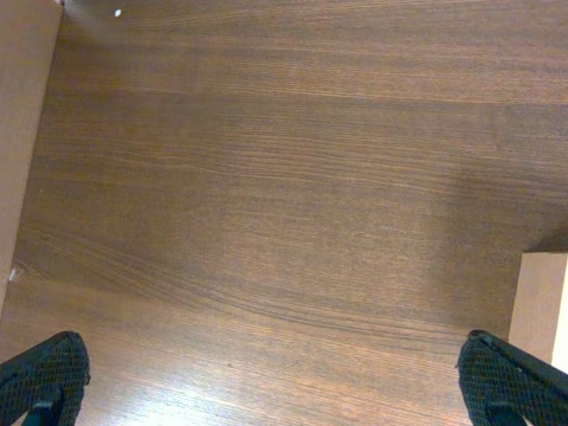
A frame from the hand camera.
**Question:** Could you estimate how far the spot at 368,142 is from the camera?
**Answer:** 44.8 cm

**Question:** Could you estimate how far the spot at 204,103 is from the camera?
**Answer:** 50.8 cm

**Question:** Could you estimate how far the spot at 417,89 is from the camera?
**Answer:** 44.1 cm

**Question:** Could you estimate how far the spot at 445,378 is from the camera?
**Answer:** 39.5 cm

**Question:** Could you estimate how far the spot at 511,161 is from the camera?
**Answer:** 40.7 cm

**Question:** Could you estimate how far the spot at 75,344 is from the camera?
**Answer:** 8.9 cm

